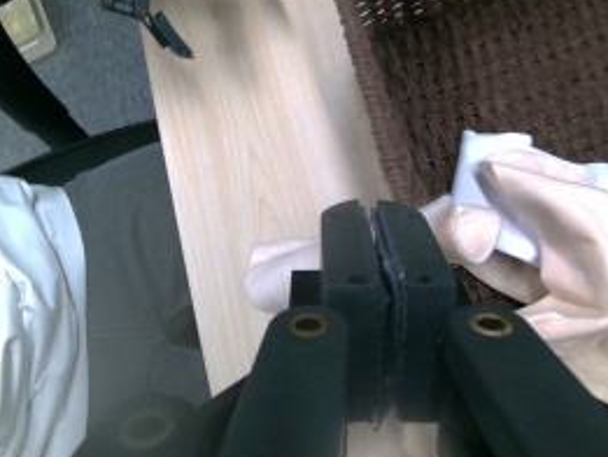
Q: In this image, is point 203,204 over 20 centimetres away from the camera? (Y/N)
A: Y
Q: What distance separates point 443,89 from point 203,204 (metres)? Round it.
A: 0.20
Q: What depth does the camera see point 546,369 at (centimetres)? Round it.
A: 6
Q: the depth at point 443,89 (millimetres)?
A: 368
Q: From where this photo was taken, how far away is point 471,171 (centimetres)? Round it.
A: 33
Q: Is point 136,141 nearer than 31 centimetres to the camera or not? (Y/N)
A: N
